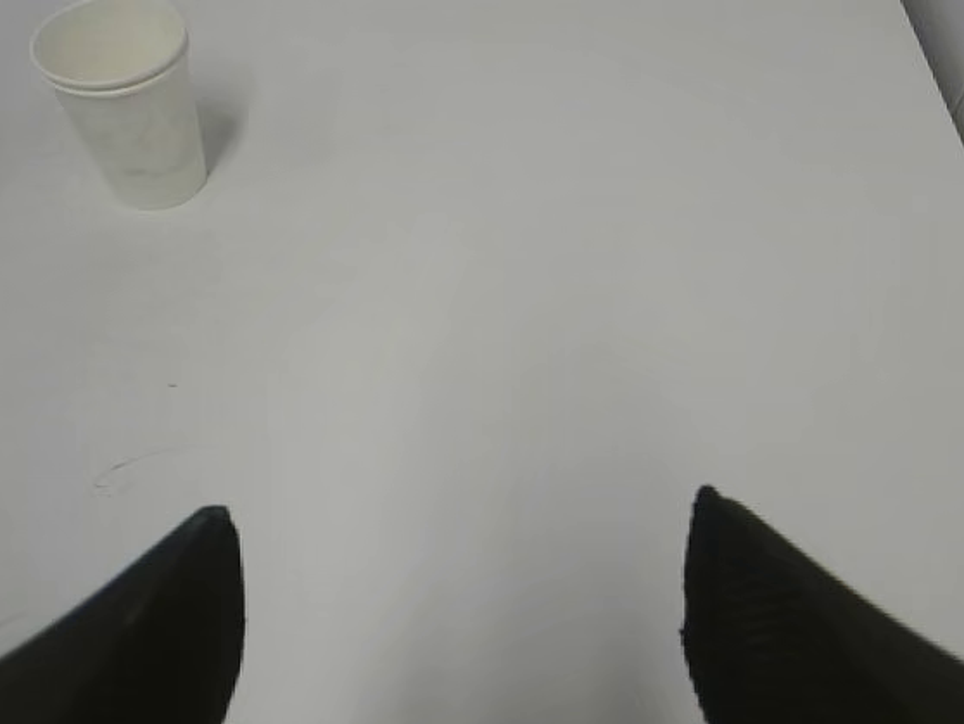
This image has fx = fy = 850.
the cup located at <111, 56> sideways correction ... 177 millimetres left
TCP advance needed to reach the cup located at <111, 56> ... 381 millimetres
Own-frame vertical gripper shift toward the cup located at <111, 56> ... up
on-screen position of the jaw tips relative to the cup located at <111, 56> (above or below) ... below
